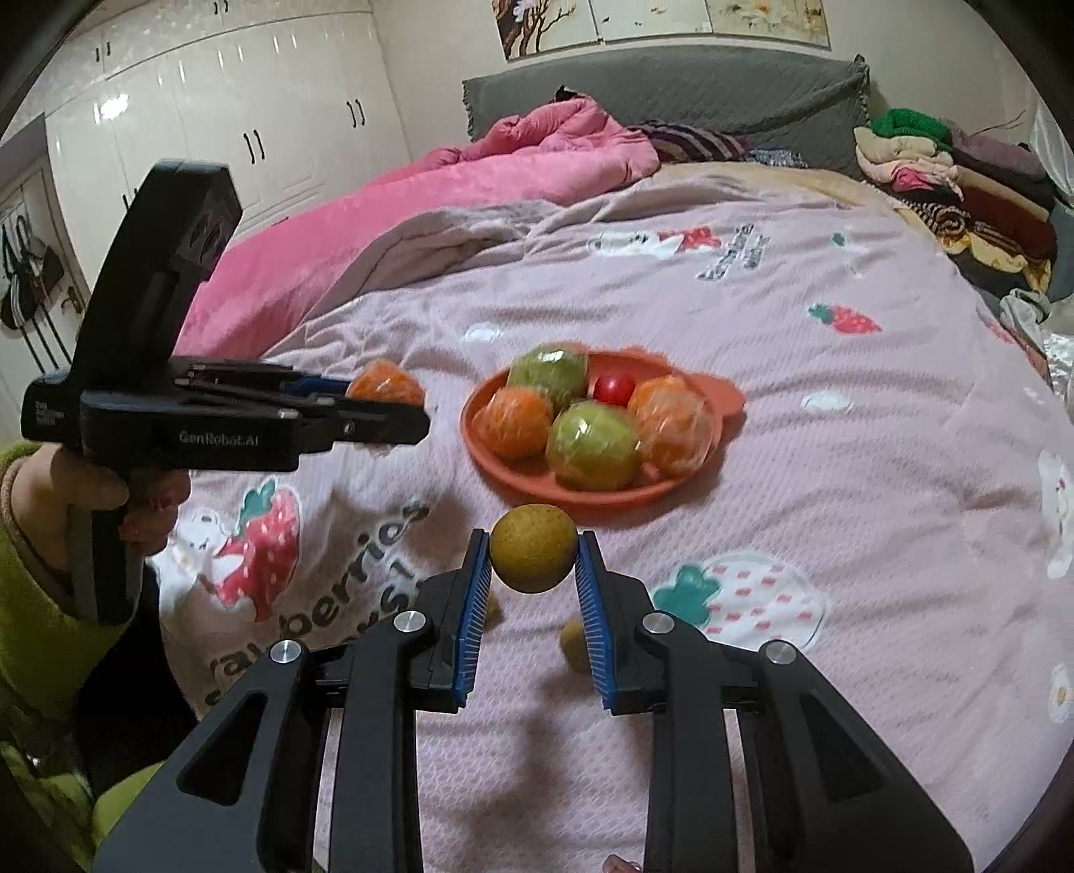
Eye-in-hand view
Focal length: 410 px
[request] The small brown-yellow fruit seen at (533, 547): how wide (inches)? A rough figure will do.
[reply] 1 inch
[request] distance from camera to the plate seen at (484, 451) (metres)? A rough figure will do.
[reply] 0.23 metres
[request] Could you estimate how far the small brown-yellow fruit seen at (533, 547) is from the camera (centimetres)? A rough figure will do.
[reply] 11 centimetres
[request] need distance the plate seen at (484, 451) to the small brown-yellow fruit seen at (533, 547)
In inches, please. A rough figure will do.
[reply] 5 inches
